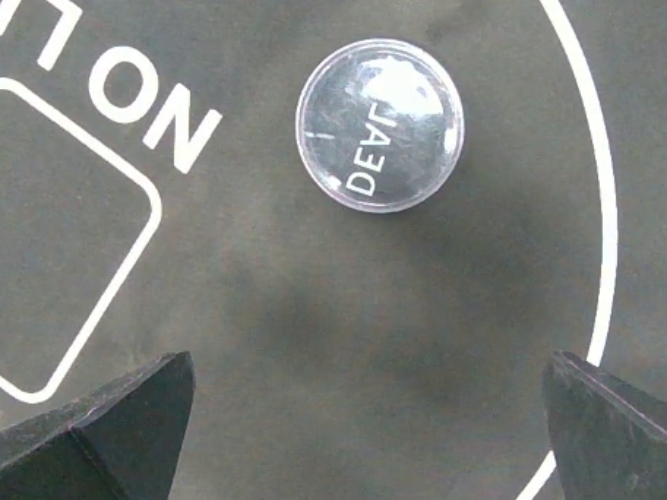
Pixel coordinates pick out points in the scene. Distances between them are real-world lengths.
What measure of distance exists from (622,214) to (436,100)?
0.212ft

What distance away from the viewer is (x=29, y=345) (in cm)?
22.4

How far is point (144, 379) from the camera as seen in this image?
0.403 feet

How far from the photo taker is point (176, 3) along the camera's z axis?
19.7 centimetres

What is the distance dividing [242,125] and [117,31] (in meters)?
0.047

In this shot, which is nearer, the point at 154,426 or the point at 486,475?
the point at 154,426

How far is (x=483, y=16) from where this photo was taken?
0.182 meters

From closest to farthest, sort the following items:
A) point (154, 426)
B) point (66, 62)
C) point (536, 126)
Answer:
point (154, 426) < point (536, 126) < point (66, 62)

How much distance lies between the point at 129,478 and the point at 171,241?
107mm

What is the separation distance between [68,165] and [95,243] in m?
0.026

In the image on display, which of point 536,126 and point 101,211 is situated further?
point 101,211

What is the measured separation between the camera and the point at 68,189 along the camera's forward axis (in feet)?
0.696

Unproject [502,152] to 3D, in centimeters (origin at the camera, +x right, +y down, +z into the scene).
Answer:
(5.0, -2.9, 18.6)

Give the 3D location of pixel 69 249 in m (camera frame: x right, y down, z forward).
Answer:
(-0.087, 0.000, 0.215)

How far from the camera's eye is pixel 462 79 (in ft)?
0.608

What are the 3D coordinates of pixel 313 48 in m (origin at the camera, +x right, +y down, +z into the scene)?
(-0.005, -0.059, 0.192)

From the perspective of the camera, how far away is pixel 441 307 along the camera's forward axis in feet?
0.647

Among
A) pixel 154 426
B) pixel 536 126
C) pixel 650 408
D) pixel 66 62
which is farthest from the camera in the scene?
pixel 66 62

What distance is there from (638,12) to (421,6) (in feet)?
0.199

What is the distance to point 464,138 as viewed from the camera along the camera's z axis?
0.188 meters

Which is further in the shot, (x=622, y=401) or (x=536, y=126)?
(x=536, y=126)

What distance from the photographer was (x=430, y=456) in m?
0.206

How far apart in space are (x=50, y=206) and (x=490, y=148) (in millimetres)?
143
